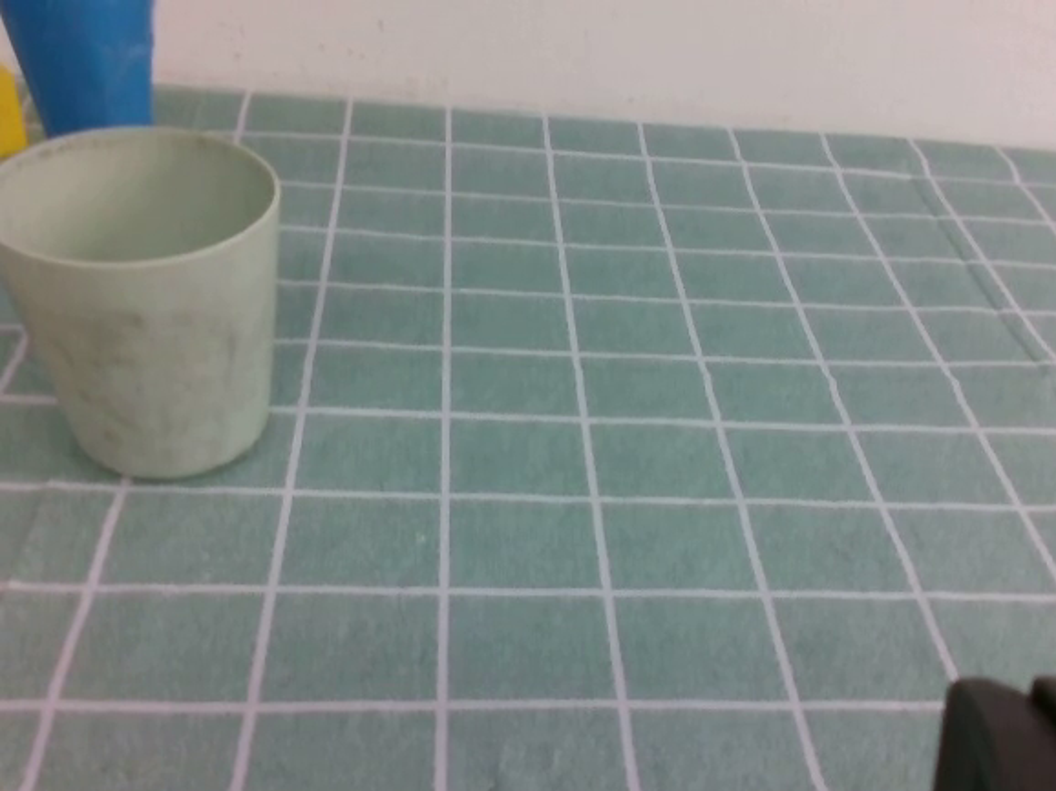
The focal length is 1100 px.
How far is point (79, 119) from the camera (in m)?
0.392
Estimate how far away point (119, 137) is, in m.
0.340
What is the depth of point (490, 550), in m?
0.347
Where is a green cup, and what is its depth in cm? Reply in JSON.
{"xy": [150, 296], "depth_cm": 29.3}
